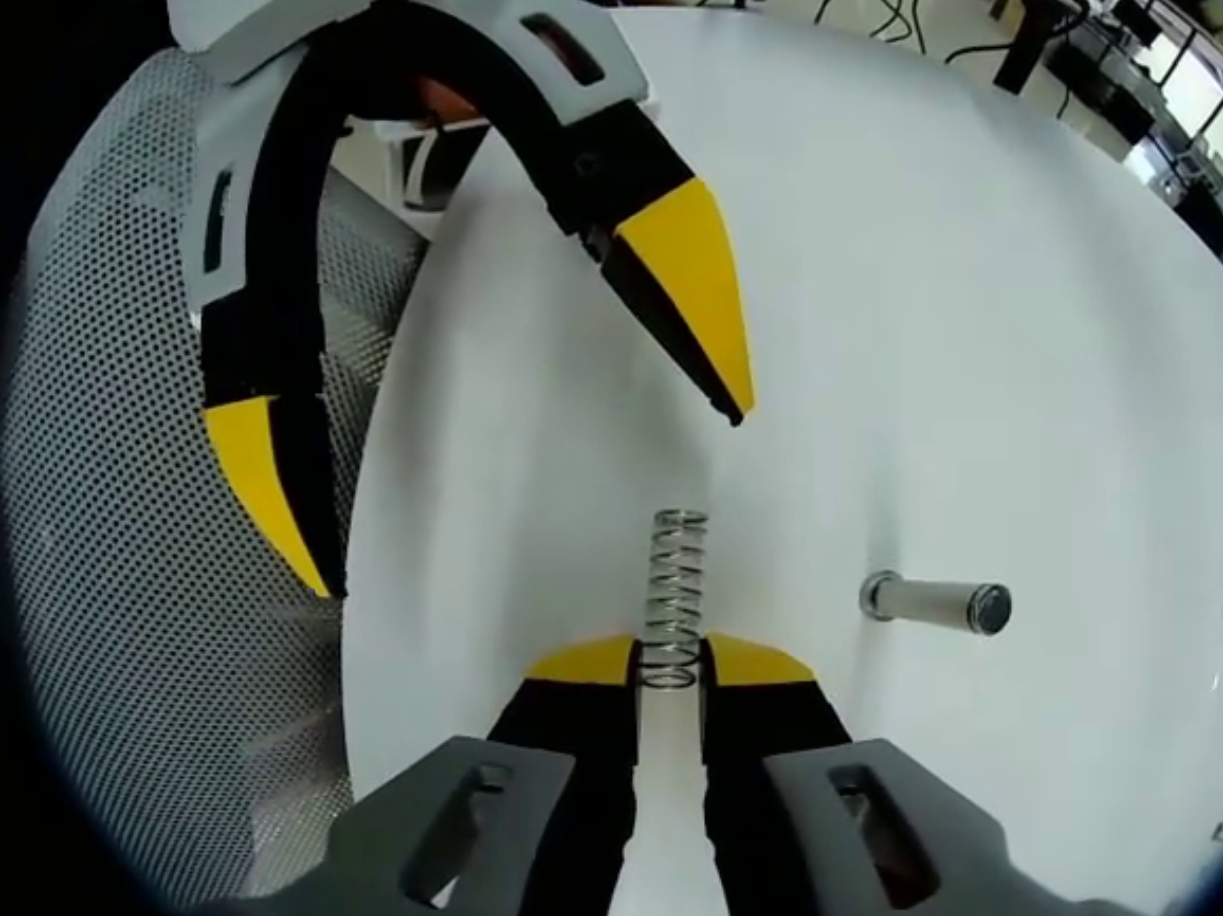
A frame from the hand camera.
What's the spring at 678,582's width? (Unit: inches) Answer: 0.6 inches.
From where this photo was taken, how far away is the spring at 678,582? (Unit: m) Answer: 0.128 metres.
